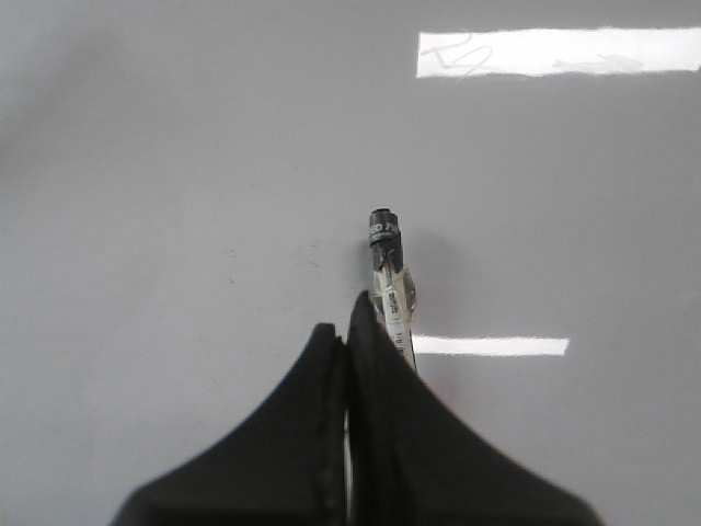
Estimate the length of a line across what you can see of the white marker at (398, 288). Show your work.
Real size ≈ 2.8 cm
Edges: (371, 289), (414, 288)
Size in the image = √((414 − 371)² + (289 − 288)²) = 43 px
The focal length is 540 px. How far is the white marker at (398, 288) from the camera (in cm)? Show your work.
Depth = focal length × real size ÷ size in the image = 540 × 2.8 ÷ 43 = 35.2 cm
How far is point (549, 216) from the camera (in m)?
0.385
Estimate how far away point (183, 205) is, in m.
0.385
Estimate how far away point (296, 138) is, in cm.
39.9
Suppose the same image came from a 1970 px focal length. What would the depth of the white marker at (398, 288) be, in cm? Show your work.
Depth = focal length × real size ÷ size in the image = 1970 × 2.8 ÷ 43 = 128.3 cm
